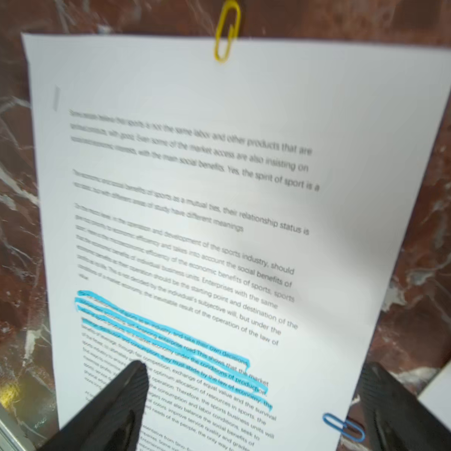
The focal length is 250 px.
To be in line with the yellow paperclip at pixel (221, 22), the fingertips should slide 14 mm to the left.
To bring the jaws onto the yellow paperclip at pixel (221, 22) vertically in the wrist view, the gripper should travel 112 mm up.
Expressed in the hand's own frame, the displacement to the blue paperclip at pixel (339, 425) is 44 mm to the right, 55 mm down and 12 mm forward.
The approach depth from the fingertips to the yellow paperclip at pixel (221, 22) is about 70 mm.
